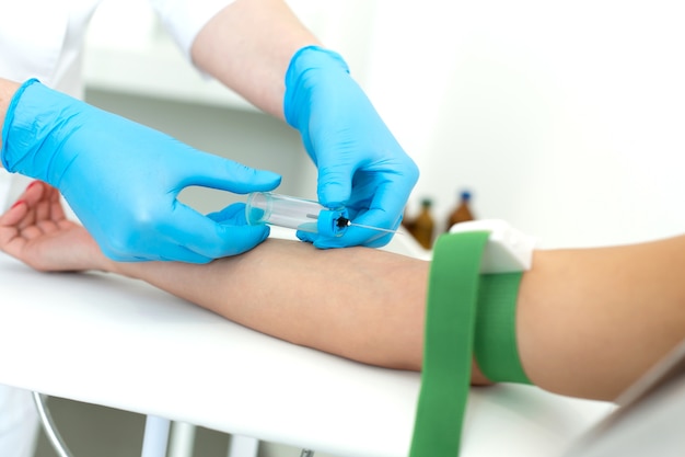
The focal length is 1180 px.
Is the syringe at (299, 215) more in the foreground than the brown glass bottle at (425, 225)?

Yes.

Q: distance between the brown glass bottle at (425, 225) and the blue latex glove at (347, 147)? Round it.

Approximately 54 centimeters.

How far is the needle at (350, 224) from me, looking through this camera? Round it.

Approximately 69 centimeters.

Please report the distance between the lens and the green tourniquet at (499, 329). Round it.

Approximately 58 centimeters.

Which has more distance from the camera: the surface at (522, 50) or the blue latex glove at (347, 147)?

The surface at (522, 50).

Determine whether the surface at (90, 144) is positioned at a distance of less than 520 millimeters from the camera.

No.

